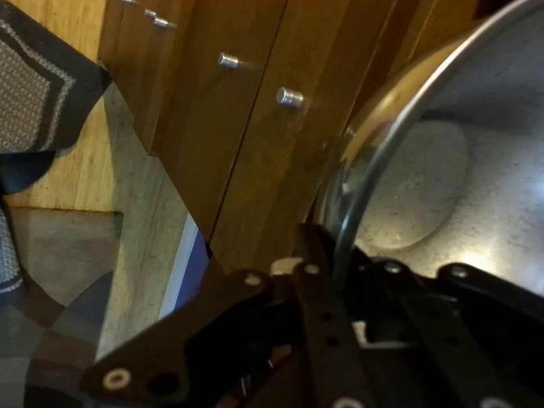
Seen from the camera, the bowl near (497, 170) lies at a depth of 209 millimetres.
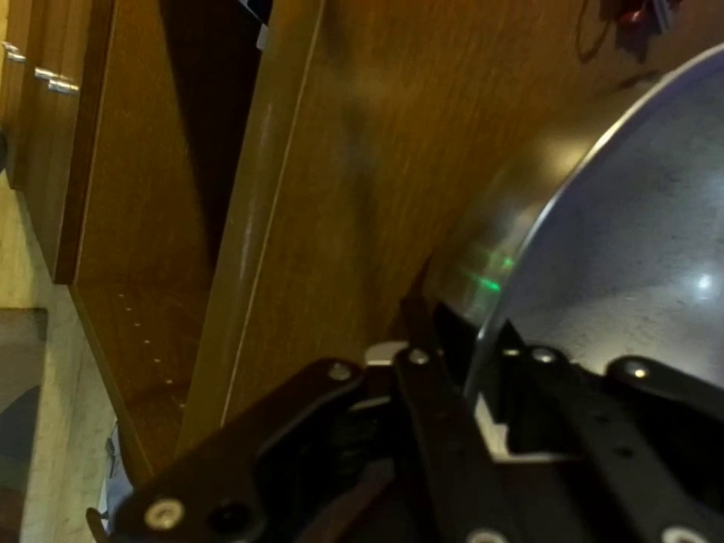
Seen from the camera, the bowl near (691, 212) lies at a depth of 217 millimetres.
